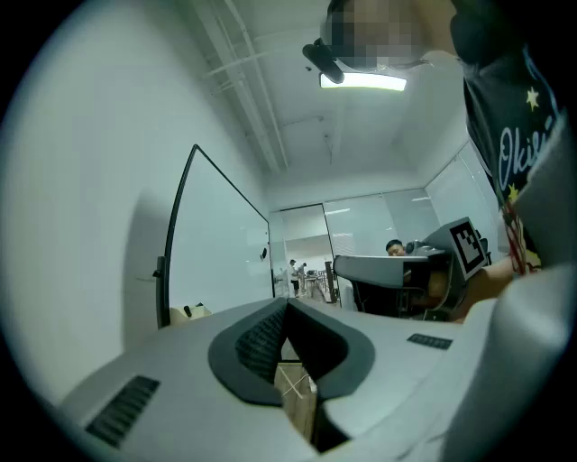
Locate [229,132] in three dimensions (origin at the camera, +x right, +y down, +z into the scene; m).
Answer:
(-0.763, -1.306, 1.478)

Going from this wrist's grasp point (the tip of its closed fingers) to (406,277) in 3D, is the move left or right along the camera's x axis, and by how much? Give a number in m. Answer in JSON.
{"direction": "right", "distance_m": 0.110}

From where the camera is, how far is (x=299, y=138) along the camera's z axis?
2.29 m

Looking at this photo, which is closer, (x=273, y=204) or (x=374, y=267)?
(x=374, y=267)

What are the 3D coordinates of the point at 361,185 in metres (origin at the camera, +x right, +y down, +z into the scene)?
(1.454, -0.907, 2.421)

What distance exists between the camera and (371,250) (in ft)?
6.89

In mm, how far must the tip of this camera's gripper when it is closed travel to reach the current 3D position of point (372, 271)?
80

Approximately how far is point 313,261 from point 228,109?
2895mm

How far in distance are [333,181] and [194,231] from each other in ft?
8.65

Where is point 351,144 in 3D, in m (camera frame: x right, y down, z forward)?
(1.377, -1.871, 2.493)

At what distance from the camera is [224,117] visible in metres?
1.36

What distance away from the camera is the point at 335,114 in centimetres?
184.1

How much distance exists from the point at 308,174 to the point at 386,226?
182.5 centimetres

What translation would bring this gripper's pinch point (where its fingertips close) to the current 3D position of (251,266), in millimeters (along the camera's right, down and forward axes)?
(-268, 201, 829)

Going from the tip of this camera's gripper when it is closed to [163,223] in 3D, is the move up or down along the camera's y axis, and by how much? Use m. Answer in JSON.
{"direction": "up", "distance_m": 0.095}

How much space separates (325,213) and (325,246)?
63.3cm

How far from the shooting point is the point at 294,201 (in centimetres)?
259.4

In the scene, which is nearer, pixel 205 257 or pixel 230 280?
pixel 205 257

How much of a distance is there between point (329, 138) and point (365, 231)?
6.325 ft

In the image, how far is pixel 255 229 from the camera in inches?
45.11

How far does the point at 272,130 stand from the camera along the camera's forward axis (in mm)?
2022

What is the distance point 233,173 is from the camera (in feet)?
5.03

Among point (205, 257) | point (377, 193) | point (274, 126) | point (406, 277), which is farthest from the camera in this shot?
point (377, 193)

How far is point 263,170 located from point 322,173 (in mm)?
1274

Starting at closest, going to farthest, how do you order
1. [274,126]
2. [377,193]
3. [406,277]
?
[406,277] → [274,126] → [377,193]

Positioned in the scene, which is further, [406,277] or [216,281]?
[216,281]

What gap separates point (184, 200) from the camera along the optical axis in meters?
0.44
